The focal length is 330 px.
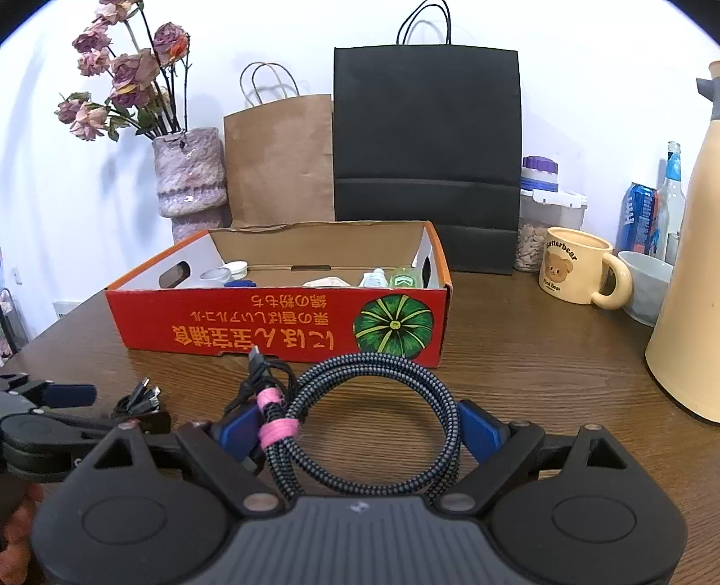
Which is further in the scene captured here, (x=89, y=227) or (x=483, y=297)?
(x=89, y=227)

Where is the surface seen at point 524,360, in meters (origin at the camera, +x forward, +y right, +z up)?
(0.271, 0.145, -0.032)

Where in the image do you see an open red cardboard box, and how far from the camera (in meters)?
[269,324], 0.262 meters

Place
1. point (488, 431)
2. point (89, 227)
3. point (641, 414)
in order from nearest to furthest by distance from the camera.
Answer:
point (488, 431)
point (641, 414)
point (89, 227)

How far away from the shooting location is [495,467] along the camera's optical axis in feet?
0.22

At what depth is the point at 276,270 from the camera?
1.587ft

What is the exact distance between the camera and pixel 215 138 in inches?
19.00

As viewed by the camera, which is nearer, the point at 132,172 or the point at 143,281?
the point at 143,281

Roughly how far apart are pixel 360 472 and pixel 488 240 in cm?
36.8

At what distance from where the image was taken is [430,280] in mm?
304

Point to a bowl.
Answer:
(648,283)

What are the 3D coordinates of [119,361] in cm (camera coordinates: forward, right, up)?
(28.4, -25.7, -3.9)

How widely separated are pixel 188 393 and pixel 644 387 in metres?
0.40

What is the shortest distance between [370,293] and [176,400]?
0.586 feet

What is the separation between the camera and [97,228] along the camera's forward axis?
694 mm

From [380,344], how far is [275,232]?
286 millimetres

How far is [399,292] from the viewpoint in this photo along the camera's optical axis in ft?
0.77

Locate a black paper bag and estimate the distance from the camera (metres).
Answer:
[428, 152], 0.398 metres

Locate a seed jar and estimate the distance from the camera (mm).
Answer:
[540,224], 416 mm

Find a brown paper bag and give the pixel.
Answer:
[279,162]

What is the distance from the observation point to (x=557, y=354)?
0.28 meters

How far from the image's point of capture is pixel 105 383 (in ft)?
0.83

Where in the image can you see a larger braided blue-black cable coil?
(373, 373)
